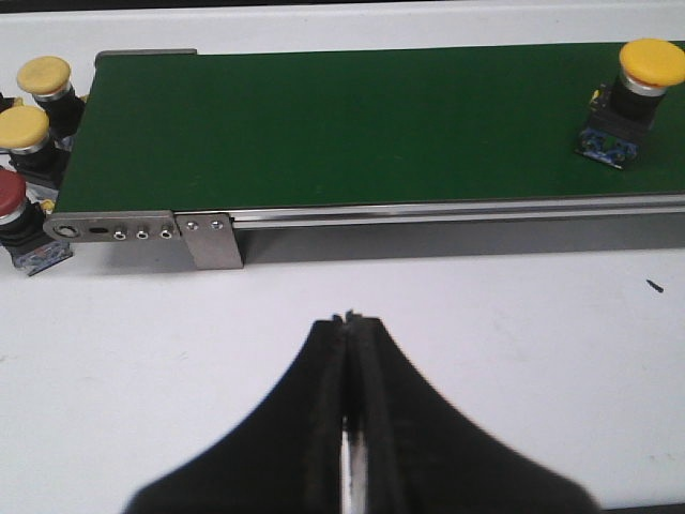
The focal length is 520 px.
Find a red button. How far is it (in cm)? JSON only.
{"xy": [13, 186], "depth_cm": 33.2}
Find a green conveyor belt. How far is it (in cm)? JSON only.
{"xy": [184, 133], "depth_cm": 36.6}
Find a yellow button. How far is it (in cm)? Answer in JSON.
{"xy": [653, 61], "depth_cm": 31.4}
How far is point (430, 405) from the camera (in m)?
0.08
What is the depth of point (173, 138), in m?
0.36
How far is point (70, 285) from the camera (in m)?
0.38
